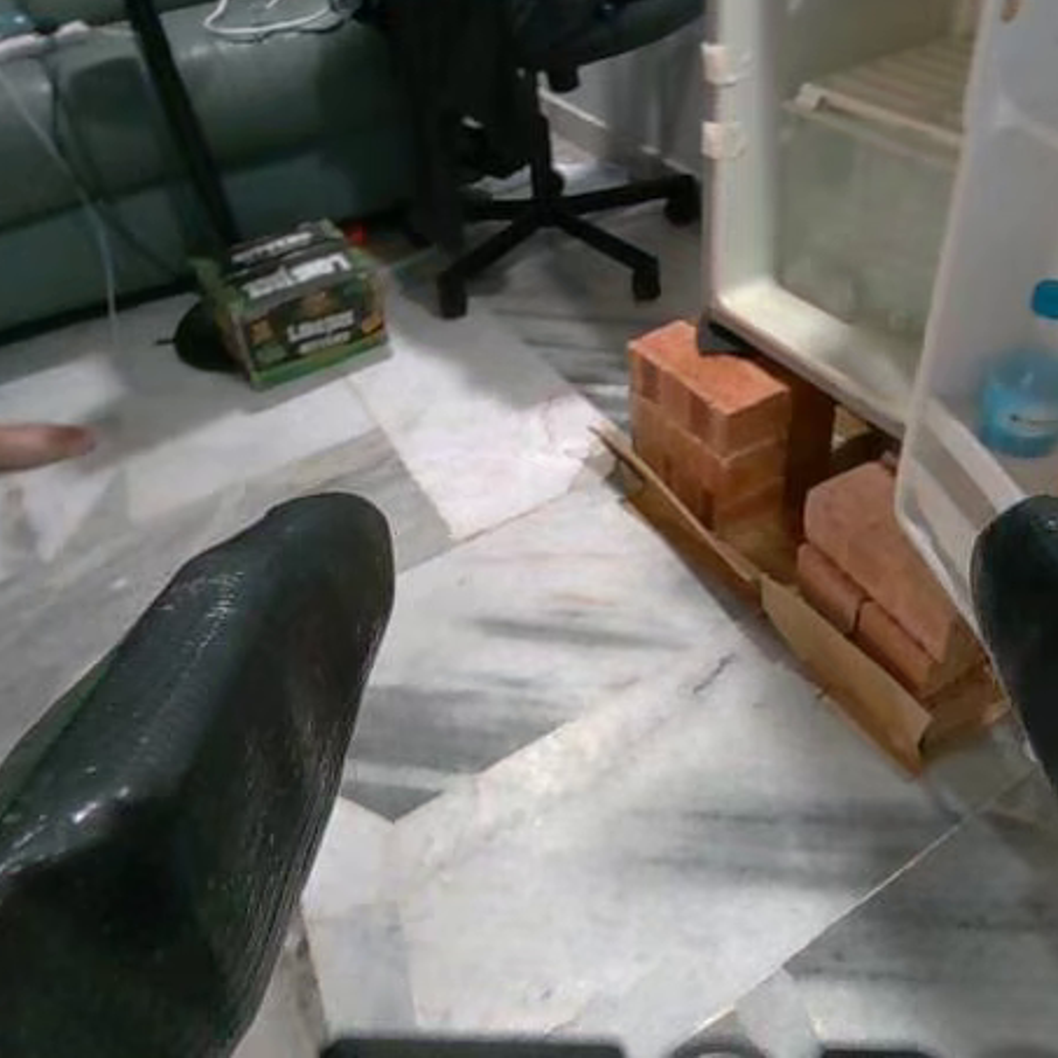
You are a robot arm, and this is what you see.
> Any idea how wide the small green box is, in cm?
Around 24.5 cm.
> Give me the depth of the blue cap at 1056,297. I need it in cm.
Around 59.9 cm.
